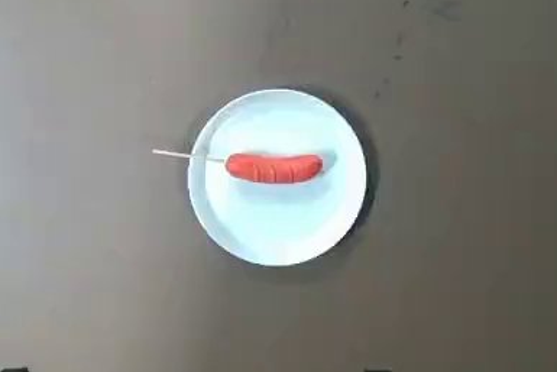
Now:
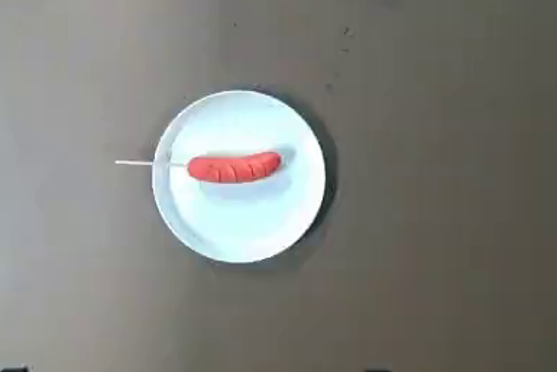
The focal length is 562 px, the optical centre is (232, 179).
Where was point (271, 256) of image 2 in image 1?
[304, 261]
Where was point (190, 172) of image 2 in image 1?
[228, 169]
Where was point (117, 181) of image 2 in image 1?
[152, 174]
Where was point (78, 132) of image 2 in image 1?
[116, 117]
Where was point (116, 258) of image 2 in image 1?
[142, 250]
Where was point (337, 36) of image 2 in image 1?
[391, 43]
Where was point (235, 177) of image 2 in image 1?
[274, 177]
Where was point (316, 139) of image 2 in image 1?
[359, 146]
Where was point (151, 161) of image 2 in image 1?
[188, 153]
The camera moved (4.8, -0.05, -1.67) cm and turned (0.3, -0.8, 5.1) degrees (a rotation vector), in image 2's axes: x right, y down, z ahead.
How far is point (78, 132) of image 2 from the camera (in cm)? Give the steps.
In image 1: (116, 117)
Lens distortion: small
Corrected for the turn = (116, 117) rotated by (-0.3, 0.8, -5.1) degrees = (119, 130)
Disparity in x = 119 − 78 = 41 px
Pixels from centre = 119 − 232 = -113 px
Depth = (focal length × move right − pixels from centre × move ahead) / disparity = (562 × 4.8 − (-113) × (-1.67)) / 41 = (2697.6 − 188.71) / 41 = 2508.89 / 41 = 61.2 cm
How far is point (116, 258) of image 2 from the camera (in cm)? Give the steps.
In image 1: (142, 250)
Lens distortion: small
Corrected for the turn = (142, 250) rotated by (-0.3, 0.8, -5.1) degrees = (157, 260)
Disparity in x = 157 − 116 = 41 px
Pixels from centre = 157 − 232 = -75 px
Depth = (focal length × move right − pixels from centre × move ahead) / disparity = (562 × 4.8 − (-75) × (-1.67)) / 41 = (2697.6 − 125.25) / 41 = 2572.35 / 41 = 62.7 cm
